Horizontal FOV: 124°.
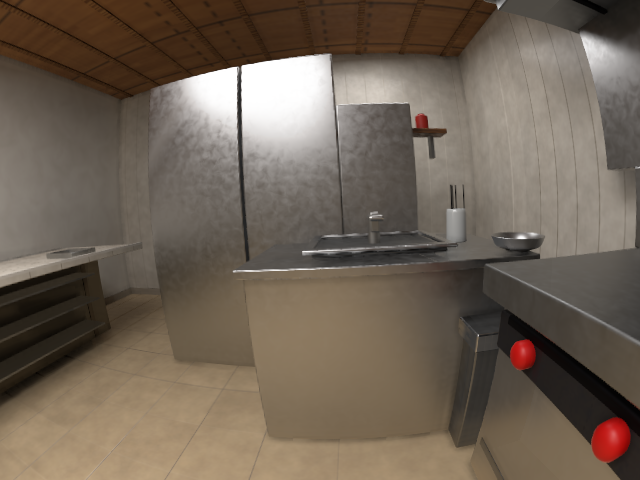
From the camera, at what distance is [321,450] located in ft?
4.000

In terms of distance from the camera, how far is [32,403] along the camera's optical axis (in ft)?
3.819

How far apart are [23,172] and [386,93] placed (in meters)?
4.623

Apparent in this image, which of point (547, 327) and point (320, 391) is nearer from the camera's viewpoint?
point (547, 327)

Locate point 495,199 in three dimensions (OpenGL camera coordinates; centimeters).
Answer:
(203.3, 46.9, -299.6)

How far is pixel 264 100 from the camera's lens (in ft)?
6.039

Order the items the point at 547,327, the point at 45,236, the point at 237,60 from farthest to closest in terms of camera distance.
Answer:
the point at 237,60, the point at 45,236, the point at 547,327

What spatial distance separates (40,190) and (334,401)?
3.849 meters

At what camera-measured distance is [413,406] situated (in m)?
1.235

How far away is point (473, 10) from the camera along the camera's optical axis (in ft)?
7.073

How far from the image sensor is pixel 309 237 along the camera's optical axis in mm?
1932

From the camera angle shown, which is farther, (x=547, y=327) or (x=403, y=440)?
(x=403, y=440)

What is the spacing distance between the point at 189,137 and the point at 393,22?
2.563m

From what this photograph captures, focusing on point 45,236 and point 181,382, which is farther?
point 45,236

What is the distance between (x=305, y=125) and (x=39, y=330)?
9.375 ft

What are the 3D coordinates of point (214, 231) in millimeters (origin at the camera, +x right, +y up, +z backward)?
(-738, 59, -1981)

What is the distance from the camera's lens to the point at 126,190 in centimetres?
394.7

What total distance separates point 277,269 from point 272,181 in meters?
0.900

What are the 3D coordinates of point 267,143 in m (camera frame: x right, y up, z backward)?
(-0.349, 0.642, -1.877)

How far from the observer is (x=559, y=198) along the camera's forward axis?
1832mm

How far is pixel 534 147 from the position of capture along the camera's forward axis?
2094mm

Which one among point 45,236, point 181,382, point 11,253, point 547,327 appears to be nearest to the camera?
point 547,327

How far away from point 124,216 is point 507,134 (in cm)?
533.8
